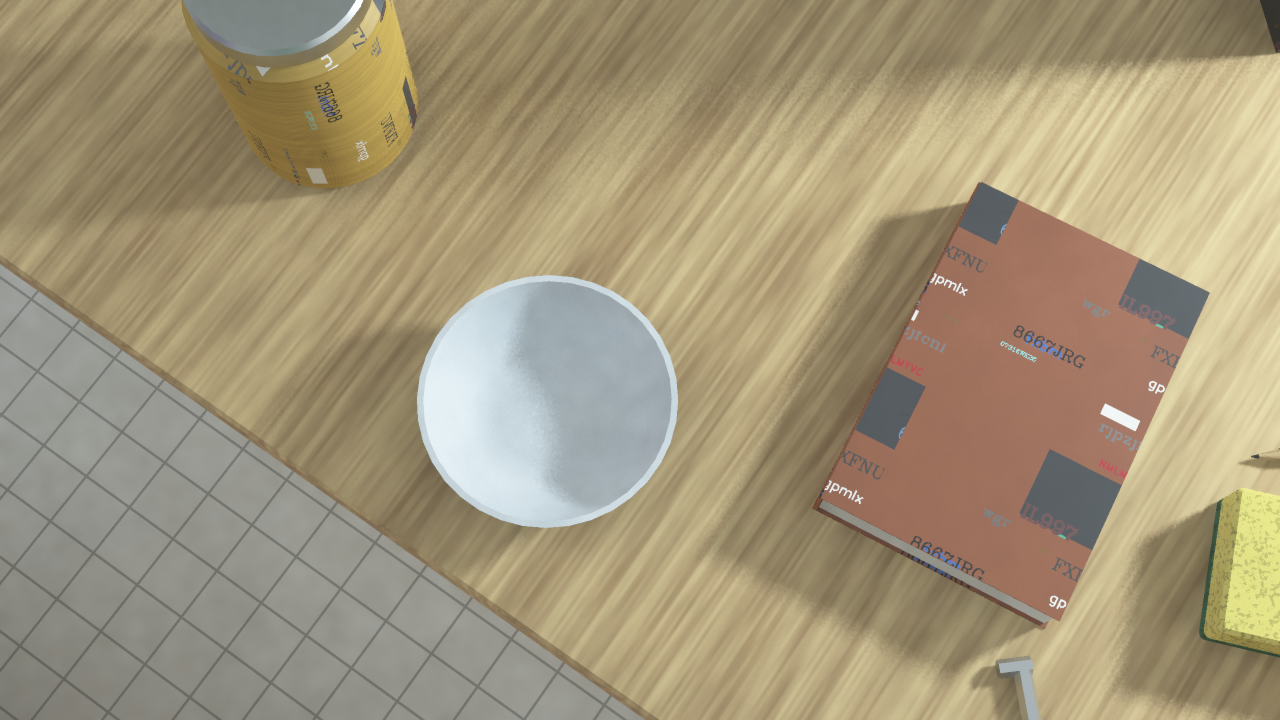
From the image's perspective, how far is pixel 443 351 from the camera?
79.0cm

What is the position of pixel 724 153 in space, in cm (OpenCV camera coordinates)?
(4.3, -10.5, 84.9)

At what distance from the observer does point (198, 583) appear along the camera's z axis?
1.417 m

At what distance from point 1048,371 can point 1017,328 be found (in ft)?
0.082

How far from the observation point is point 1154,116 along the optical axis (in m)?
0.857

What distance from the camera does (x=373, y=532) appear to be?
1.430 m

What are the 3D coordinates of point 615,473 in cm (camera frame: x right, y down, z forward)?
(-1.2, 5.4, 79.0)

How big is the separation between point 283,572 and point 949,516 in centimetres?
79.5

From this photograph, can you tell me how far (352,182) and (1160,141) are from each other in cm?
41.0

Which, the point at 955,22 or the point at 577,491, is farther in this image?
the point at 955,22

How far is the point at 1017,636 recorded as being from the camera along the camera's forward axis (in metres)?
0.783

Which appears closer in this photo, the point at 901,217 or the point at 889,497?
the point at 889,497

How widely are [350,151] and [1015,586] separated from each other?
372 mm

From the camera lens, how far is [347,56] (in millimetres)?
722

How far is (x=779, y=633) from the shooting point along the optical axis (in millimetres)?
782

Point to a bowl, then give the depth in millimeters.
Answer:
[547,401], 808 millimeters

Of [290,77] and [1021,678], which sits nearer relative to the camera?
[290,77]

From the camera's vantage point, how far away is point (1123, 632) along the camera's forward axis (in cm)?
78.4
